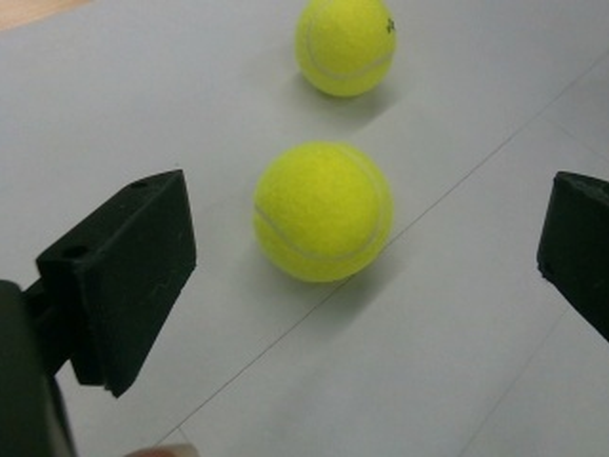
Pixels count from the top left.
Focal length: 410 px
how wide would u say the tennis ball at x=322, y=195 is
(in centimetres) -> 6.0
